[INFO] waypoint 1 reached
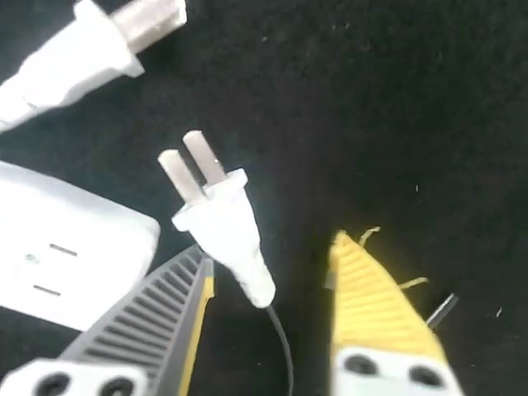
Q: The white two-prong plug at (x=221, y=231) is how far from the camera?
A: 98 mm.
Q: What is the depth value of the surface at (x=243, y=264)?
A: 103 mm.
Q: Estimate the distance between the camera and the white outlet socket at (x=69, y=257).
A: 89 mm.
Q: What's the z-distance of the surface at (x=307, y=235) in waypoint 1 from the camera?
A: 122 mm.
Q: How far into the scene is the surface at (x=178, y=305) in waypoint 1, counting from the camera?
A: 94 mm.
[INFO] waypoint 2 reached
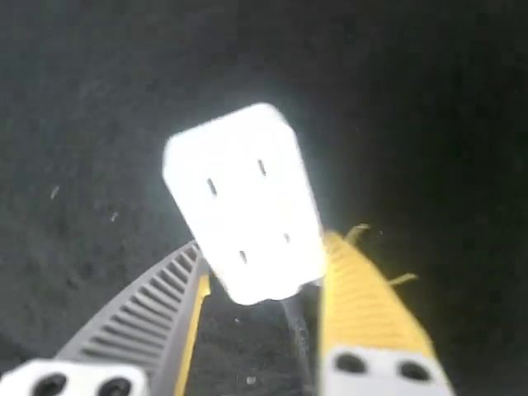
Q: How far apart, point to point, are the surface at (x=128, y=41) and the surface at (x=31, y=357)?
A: 117 mm.
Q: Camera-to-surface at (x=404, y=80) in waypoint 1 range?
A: 110 mm.
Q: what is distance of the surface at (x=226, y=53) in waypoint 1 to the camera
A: 98 mm.
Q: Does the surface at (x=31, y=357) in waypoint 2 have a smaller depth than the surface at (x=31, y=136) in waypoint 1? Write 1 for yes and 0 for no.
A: 0
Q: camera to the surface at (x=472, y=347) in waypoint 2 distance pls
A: 144 mm.
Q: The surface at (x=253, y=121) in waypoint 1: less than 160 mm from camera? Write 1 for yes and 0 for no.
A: 1
